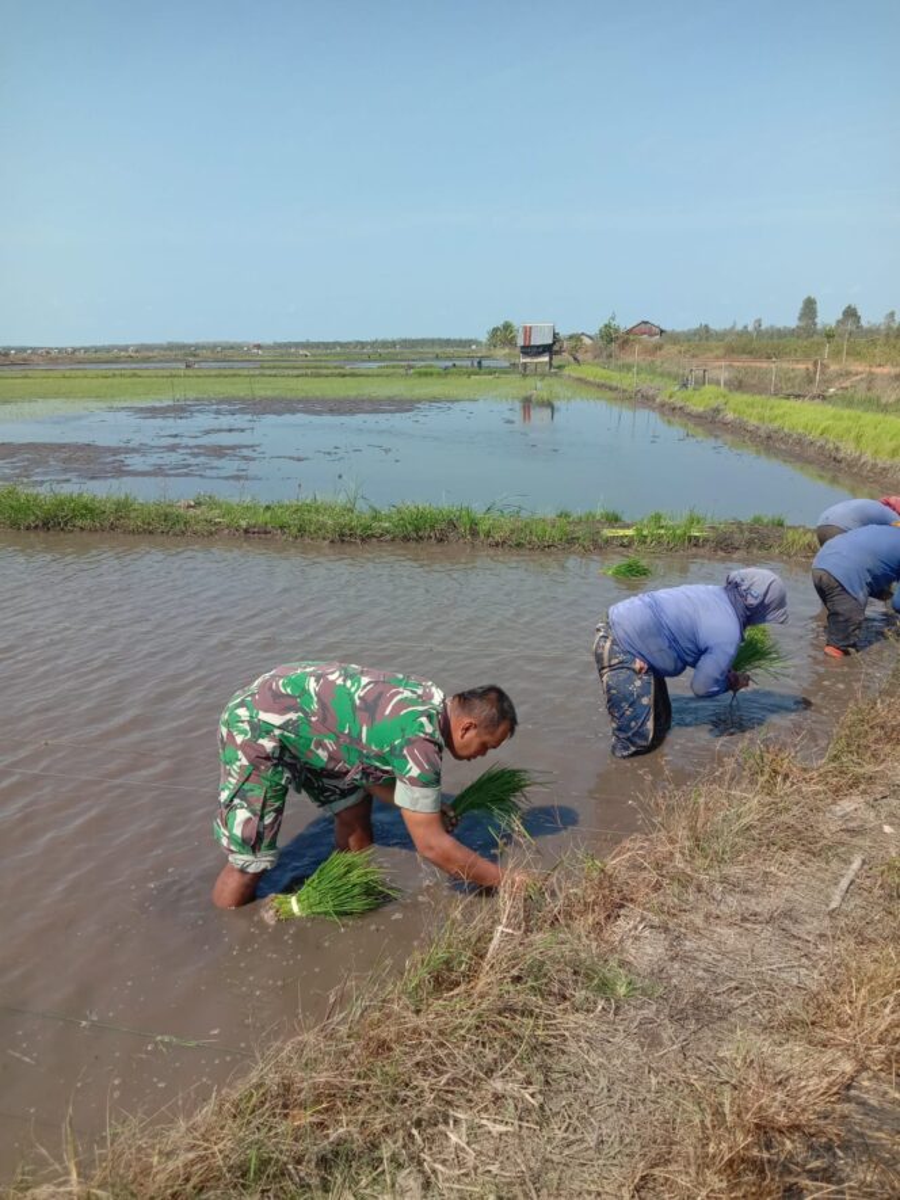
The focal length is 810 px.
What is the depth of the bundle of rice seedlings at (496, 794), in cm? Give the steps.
Edges: (450, 802), (523, 798)
Actual size ~ 33.0 cm
Size in the image = sqrt((523 - 450)**2 + (802 - 798)**2) = 73 px
Depth = focal length * actual size / size in the image = 810 * 33.0 / 73 = 366.2 cm
